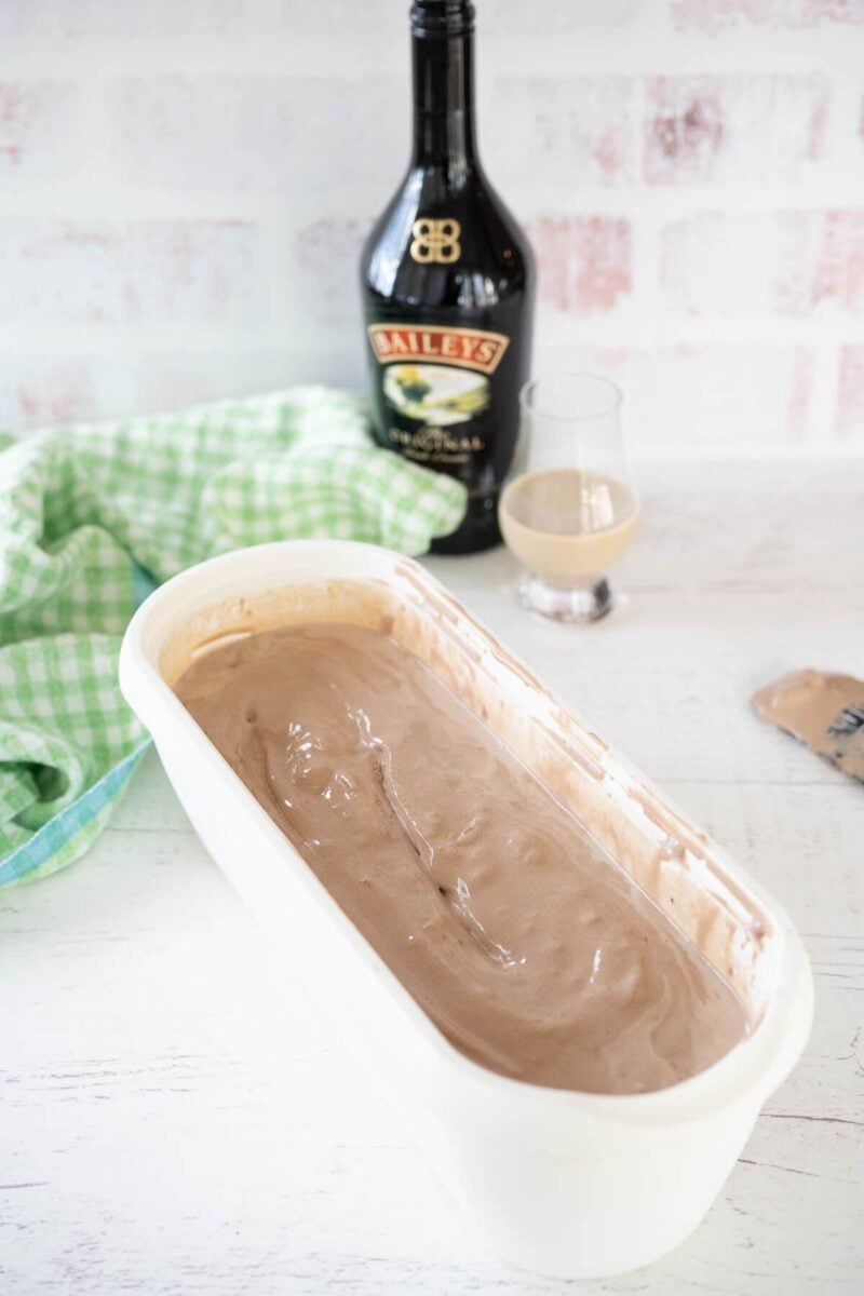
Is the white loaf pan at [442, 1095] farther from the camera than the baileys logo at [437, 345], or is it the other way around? The baileys logo
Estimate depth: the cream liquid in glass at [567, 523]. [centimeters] 90.8 cm
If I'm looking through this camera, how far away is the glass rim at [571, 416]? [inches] 35.6 in
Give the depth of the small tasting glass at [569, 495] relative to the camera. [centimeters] 91.2 cm
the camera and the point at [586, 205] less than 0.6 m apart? No
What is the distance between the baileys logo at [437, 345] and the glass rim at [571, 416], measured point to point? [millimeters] 70 mm
